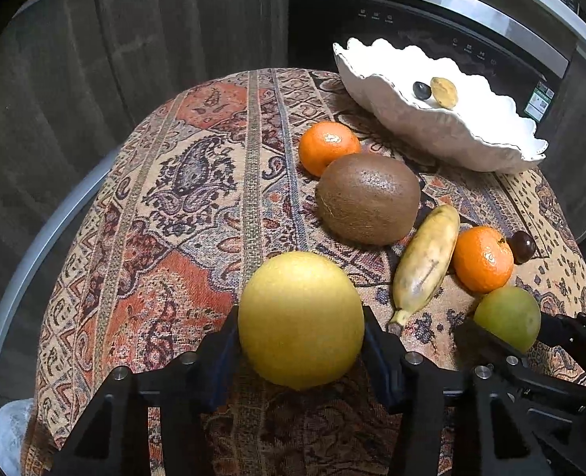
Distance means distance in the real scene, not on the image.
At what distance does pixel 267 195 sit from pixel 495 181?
0.824 ft

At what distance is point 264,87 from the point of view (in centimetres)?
28.9

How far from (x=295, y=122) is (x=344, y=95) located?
3.93 inches

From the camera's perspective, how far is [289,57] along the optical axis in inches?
19.23

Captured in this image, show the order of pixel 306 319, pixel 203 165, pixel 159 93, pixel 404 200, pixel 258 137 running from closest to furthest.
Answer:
pixel 306 319
pixel 404 200
pixel 203 165
pixel 258 137
pixel 159 93

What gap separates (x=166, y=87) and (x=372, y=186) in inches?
15.97

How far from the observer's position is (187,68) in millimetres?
339

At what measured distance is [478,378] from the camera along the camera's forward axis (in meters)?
0.05

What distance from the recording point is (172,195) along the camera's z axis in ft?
0.58

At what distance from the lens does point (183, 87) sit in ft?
1.18

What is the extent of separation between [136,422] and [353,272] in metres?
0.14

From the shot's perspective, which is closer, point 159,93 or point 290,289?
point 290,289

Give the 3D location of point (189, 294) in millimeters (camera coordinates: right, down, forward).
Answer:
(-61, 32, 134)

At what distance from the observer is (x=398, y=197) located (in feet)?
0.41

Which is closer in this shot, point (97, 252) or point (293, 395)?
point (293, 395)

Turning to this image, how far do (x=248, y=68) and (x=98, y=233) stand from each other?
503mm

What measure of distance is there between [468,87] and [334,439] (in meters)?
0.46

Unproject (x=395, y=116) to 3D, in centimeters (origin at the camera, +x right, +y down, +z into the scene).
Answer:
(8.8, -10.6, 18.2)

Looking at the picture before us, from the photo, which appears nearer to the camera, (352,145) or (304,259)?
(304,259)

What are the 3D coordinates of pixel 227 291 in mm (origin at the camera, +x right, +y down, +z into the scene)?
(-38, 30, 136)

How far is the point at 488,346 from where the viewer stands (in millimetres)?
88

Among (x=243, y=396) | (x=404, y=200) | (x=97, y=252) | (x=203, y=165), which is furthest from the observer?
(x=203, y=165)

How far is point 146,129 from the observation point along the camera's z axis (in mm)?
240
